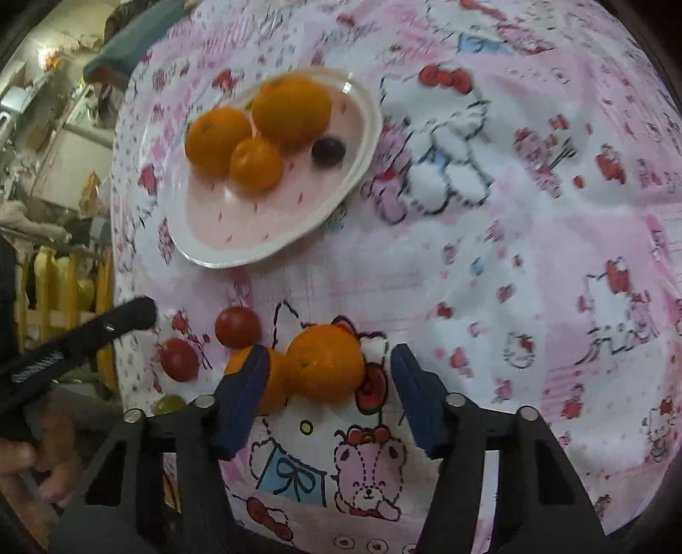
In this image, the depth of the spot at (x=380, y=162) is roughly 15.3 cm.
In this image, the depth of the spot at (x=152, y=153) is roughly 25.0 cm.
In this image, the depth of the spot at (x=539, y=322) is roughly 10.0 cm.
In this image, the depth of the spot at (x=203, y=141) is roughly 17.4 cm.
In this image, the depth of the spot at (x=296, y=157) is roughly 19.0 cm.
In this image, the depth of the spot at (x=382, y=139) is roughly 15.8 cm.
